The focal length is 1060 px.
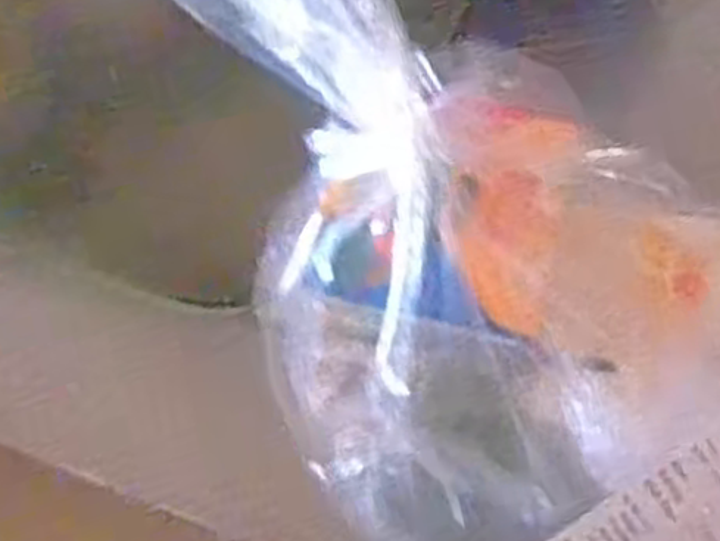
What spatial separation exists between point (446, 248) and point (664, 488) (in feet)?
0.417

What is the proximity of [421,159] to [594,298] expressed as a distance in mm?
97

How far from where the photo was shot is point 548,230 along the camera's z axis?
17.79 inches

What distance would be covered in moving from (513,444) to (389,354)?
2.60 inches

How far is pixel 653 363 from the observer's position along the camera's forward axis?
44.6 cm

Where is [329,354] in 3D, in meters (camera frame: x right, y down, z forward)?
(-0.009, 0.034, 0.454)

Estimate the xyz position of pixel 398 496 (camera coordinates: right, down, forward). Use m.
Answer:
(0.019, 0.095, 0.465)

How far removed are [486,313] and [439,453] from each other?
6.5 centimetres

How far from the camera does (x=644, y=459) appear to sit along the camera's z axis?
43.4cm

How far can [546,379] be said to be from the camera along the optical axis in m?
0.434

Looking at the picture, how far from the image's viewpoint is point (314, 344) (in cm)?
45.6

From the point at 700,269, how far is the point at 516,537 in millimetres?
147

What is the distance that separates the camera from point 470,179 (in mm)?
439

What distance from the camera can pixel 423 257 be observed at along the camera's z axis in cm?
42.9

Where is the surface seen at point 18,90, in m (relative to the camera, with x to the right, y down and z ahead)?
(-0.233, -0.130, 0.817)

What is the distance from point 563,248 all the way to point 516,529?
0.122 m

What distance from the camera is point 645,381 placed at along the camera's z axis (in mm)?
438

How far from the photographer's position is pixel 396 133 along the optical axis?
43.1 centimetres
